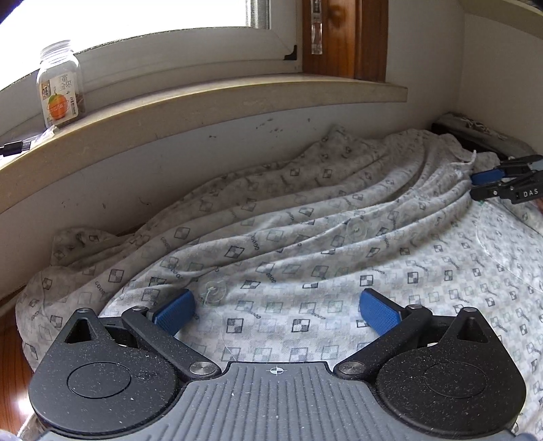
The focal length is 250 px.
How far is pixel [349, 43] from me, looking through this camera?
Answer: The distance between the lens and pixel [349, 43] is 0.266 m.
I'd like to know which is nearer the camera: pixel [471, 333] or pixel [355, 145].
Answer: Of pixel [355, 145] and pixel [471, 333], the one nearer the lens is pixel [471, 333].
Out of pixel [85, 271] and pixel [153, 80], which one is the farther away?
Answer: Of pixel [85, 271] and pixel [153, 80], the more remote from the camera is pixel [153, 80].
how far apart pixel [302, 152] and pixel [471, 333]
Answer: Pixel [302, 152] and pixel [471, 333] sit about 0.270 m from each other.
